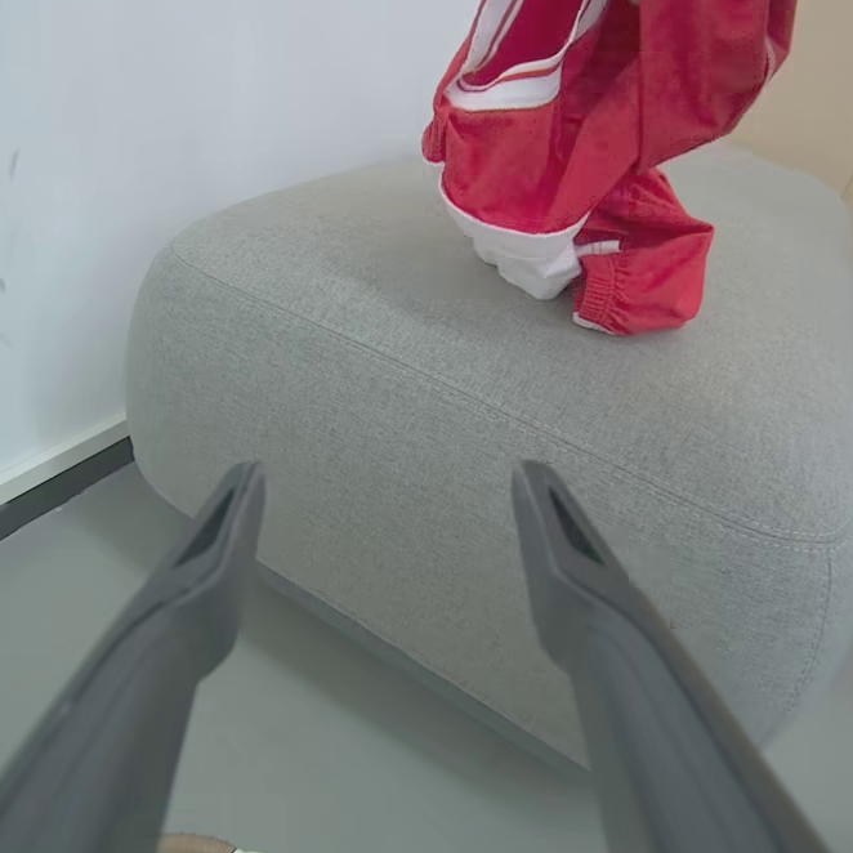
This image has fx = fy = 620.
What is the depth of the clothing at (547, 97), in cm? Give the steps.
Physical span ≈ 14.2 cm
Edge pixels: (452, 64), (694, 148)
Apparent span = √((694 - 452)² + (148 - 64)²) = 256 px
Depth = focal length · physical span / apparent span = 620 · 14.2 / 256 = 34.4 cm
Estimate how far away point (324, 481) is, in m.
0.429
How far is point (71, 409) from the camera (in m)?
0.615
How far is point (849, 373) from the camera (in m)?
0.466
